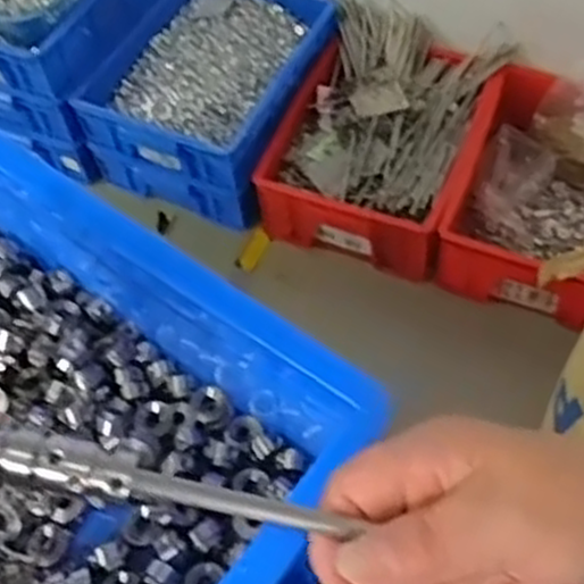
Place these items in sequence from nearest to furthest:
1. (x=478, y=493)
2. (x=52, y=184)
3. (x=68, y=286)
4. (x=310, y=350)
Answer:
(x=478, y=493)
(x=310, y=350)
(x=52, y=184)
(x=68, y=286)

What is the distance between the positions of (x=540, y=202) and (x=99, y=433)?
1.202m

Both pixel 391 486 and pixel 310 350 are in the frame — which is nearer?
pixel 391 486

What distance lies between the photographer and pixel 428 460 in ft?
1.008

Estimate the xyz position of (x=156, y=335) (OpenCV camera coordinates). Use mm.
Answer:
(-74, 23, 485)

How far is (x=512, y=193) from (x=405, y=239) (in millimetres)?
295

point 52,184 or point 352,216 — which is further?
point 352,216

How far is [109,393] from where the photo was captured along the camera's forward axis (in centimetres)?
46.9

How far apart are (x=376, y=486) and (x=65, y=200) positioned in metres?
0.235

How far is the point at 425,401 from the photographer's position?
1532 mm

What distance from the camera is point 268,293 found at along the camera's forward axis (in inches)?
59.93

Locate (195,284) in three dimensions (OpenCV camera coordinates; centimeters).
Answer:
(-4.5, -0.4, 41.0)

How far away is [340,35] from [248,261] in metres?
0.505

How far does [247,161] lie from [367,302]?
325 mm

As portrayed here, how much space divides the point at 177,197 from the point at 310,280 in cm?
28.2

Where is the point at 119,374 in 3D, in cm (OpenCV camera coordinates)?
(-9.2, 4.4, 47.6)

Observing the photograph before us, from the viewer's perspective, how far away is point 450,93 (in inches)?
58.83

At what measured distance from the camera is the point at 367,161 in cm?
143.7

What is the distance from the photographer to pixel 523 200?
59.71 inches

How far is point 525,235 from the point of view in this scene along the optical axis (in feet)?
4.710

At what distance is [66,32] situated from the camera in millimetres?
1481

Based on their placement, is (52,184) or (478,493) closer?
(478,493)

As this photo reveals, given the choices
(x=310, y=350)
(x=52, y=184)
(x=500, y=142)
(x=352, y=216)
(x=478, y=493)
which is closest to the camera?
(x=478, y=493)
